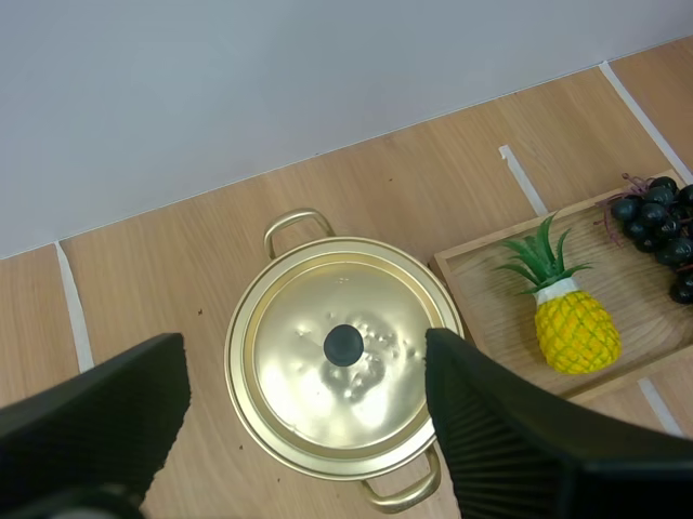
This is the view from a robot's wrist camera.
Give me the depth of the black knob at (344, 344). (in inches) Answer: Roughly 10.9 in.
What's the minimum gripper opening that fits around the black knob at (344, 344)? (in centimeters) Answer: Roughly 2.7 cm.
